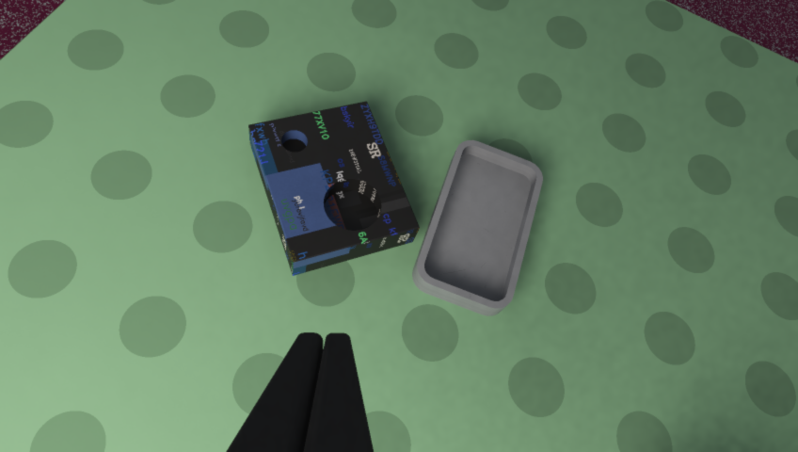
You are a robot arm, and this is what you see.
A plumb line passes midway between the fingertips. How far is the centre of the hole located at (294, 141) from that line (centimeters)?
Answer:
12.0
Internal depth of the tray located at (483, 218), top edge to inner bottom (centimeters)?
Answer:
0.8
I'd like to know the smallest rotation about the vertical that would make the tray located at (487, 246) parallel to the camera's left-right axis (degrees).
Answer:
71
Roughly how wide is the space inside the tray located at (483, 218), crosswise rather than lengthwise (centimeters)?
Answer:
3.9
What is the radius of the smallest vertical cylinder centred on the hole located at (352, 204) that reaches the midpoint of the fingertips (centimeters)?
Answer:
9.0
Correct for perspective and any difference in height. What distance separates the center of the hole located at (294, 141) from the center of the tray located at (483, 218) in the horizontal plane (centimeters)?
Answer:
9.5
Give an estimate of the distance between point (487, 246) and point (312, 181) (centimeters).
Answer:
8.8
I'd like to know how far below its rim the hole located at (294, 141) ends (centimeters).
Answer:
0.7
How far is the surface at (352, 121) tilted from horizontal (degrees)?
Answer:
0
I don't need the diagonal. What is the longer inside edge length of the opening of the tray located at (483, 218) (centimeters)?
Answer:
7.6
